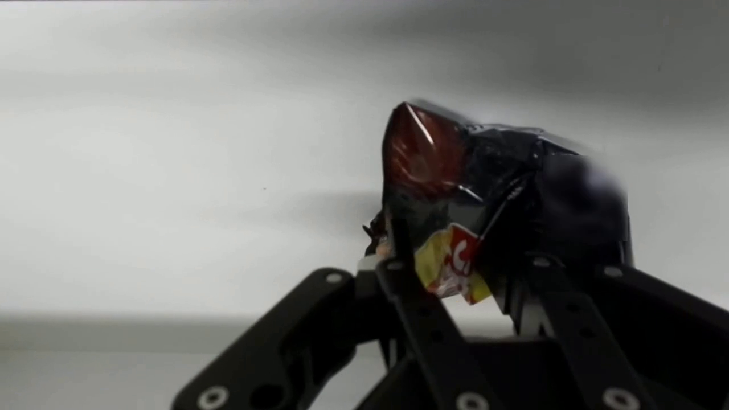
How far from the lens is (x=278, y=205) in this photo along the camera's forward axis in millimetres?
224

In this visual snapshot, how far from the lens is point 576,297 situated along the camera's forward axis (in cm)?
10.2

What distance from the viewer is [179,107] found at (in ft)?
0.604

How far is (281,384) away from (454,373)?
1.37 inches

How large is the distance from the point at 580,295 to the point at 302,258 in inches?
7.10

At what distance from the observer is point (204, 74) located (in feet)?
0.568

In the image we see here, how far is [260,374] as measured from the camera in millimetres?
86

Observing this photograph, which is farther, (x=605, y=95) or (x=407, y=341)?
(x=605, y=95)

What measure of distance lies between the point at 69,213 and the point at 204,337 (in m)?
0.149

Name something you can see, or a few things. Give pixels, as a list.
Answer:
- black packet (455, 188)

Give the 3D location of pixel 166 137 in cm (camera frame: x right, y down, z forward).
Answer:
(-9.5, -3.2, 19.7)

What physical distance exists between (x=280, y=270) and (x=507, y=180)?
0.166 meters

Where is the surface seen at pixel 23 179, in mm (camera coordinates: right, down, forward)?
(-185, -14, 224)

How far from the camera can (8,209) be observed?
0.799 feet

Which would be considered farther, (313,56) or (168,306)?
(168,306)

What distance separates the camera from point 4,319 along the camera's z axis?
34.1 centimetres

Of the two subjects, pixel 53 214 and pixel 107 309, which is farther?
pixel 107 309

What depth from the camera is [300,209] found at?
0.226 m
